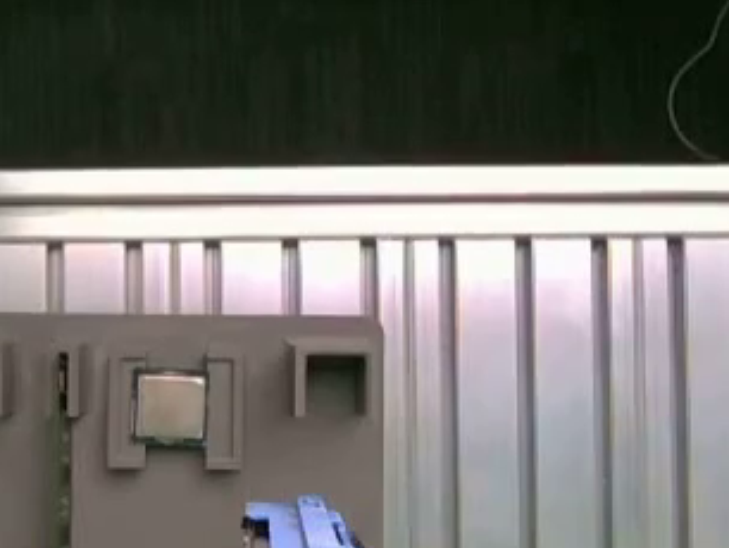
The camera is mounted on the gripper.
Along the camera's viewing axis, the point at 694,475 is 19.6 inches out.
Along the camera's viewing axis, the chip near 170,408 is 17.5 inches out.
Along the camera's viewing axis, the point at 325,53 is 52.4 inches out.
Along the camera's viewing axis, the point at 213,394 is 17.7 inches out.
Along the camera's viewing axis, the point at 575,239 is 19.6 inches out.
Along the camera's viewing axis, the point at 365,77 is 52.6 inches out.
